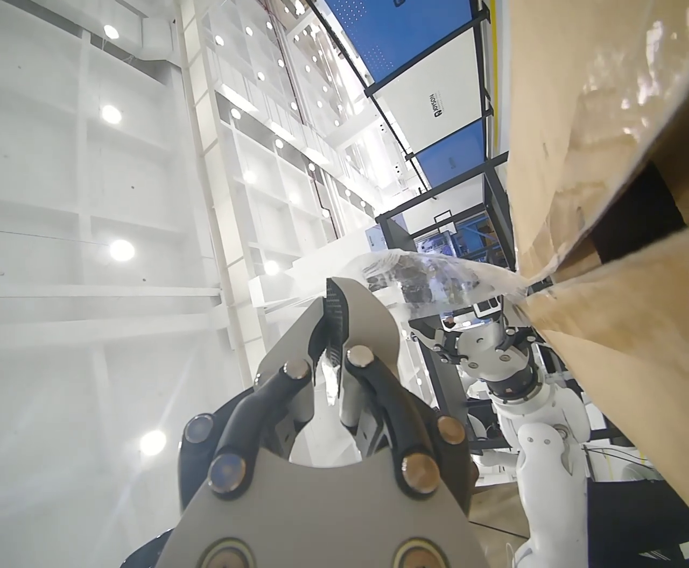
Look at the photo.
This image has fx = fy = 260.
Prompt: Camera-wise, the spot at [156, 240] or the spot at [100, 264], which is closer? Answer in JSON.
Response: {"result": "spot at [100, 264]"}

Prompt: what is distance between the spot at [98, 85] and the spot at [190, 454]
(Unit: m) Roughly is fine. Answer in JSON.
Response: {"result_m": 5.7}

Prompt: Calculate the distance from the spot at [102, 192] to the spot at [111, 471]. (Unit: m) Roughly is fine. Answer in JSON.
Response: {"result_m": 3.3}

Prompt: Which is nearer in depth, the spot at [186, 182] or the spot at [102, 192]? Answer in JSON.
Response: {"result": "spot at [102, 192]"}

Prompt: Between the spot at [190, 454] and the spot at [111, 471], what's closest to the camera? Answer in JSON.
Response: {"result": "spot at [190, 454]"}

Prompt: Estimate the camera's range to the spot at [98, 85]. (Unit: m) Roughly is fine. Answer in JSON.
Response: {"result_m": 3.4}

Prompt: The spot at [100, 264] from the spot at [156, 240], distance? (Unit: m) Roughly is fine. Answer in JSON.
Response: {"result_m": 0.8}

